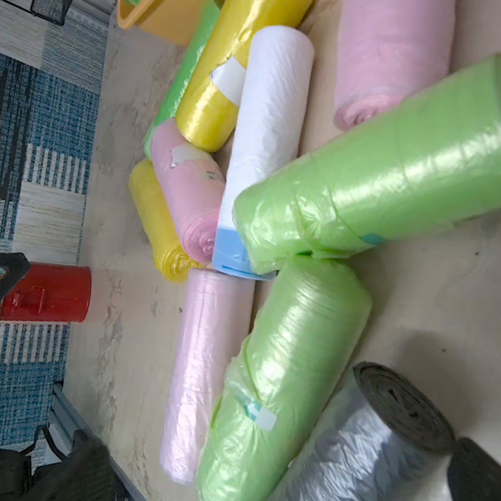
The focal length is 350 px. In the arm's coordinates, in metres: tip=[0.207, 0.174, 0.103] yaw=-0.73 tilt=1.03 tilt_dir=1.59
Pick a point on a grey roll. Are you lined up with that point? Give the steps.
Grey roll: at (378, 443)
Where the gripper would land, going straight down: (393, 428)
Gap right in the picture ≈ -0.005 m
Gap up in the picture ≈ -0.005 m
Picture right, in the arm's axes = (cos(yaw), sin(yaw)) = (cos(-0.73), sin(-0.73)) = (0.745, -0.667)
Picture up, in the arm's axes = (-sin(yaw), cos(yaw)) = (0.667, 0.745)
Move = gap right × picture right + gap up × picture up = -0.005 × (0.745, -0.667) + (-0.005) × (0.667, 0.745) = (-0.007, 0.000) m
Goal = tip + move = (0.207, 0.174) + (-0.007, 0.000) = (0.200, 0.174) m
Length of the move = √((-0.007)² + 0.000²) = 0.007 m
Lined up (within 0.02 m)? 0.007 < 0.02, so yes
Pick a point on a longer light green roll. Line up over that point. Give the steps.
Longer light green roll: at (447, 160)
Where the gripper would land, going straight down: (393, 428)
Gap right in the picture ≈ 0.032 m
Gap up in the picture ≈ 0.087 m
Picture right, in the arm's axes = (cos(yaw), sin(yaw)) = (cos(-0.73), sin(-0.73)) = (0.745, -0.667)
Picture up, in the arm's axes = (-sin(yaw), cos(yaw)) = (0.667, 0.745)
Move = gap right × picture right + gap up × picture up = 0.032 × (0.745, -0.667) + 0.087 × (0.667, 0.745) = (0.082, 0.043) m
Goal = tip + move = (0.207, 0.174) + (0.082, 0.043) = (0.289, 0.217) m
Length of the move = √(0.082² + 0.043²) = 0.093 m
Lined up already (within 0.02 m)? 0.093 ≥ 0.02, so no
